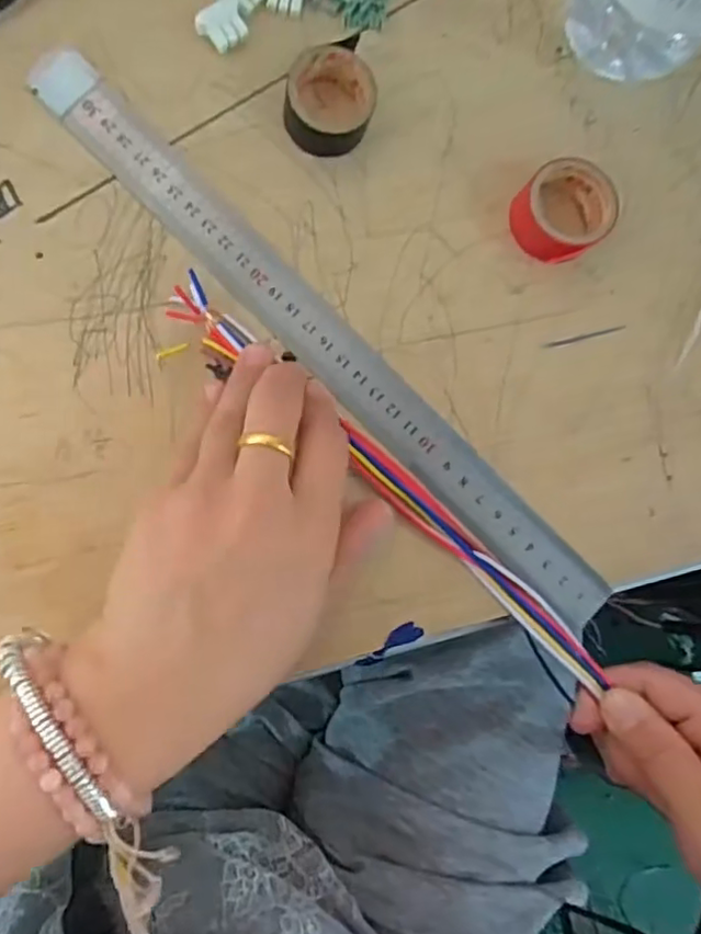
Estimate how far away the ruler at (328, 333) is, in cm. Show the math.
Endpoints: (42, 62), (592, 611)
Actual size ≈ 32.1 cm
Size in pixels = √((592 − 42)² + (611 − 62)²) = 777 px
Focal length ≈ 670 px
Distance from the camera = focal length × actual size ÷ size in pixels = 670 × 32.1 ÷ 777 = 27.7 cm
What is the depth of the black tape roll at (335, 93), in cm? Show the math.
Endpoints: (332, 43), (332, 157)
Actual size ≈ 4.7 cm
Size in pixels = 157 − 43 = 114 px
Distance from the camera = focal length × actual size ÷ size in pixels = 670 × 4.7 ÷ 114 = 27.6 cm
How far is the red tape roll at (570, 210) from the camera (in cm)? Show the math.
Endpoints: (509, 210), (619, 210)
Actual size ≈ 4.7 cm
Size in pixels = 619 − 509 = 110 px
Distance from the camera = focal length × actual size ÷ size in pixels = 670 × 4.7 ÷ 110 = 28.6 cm
